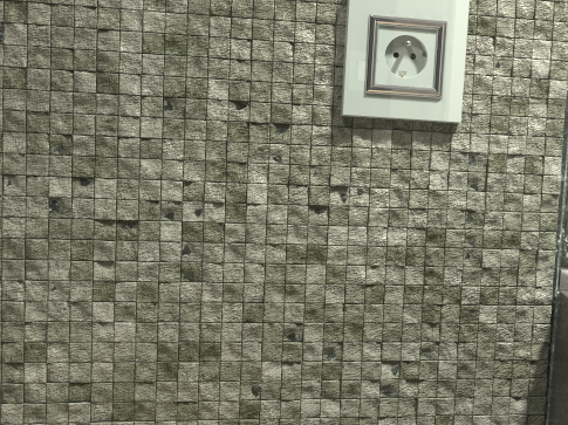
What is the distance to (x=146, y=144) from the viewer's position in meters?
1.05

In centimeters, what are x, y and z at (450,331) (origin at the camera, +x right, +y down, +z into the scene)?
(18, 13, 109)

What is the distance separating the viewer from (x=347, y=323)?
3.56ft

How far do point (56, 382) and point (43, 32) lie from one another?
13.4 inches

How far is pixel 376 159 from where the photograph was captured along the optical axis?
3.48 feet

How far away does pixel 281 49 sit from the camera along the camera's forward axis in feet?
3.43

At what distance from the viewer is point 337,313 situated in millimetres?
1081

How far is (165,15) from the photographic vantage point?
40.8 inches

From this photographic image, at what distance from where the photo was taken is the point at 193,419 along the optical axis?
1094mm

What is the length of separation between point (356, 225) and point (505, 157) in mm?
171

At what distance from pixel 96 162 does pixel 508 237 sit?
0.42 meters

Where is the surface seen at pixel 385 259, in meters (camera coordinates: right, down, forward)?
(0.11, 0.05, 1.08)

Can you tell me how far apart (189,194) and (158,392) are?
20 cm

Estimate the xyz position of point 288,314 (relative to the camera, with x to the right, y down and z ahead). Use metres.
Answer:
(0.01, 0.10, 1.08)

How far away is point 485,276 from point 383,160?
17cm

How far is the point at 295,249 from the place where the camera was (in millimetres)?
1071

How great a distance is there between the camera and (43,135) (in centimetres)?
105

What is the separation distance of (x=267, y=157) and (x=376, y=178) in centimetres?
11
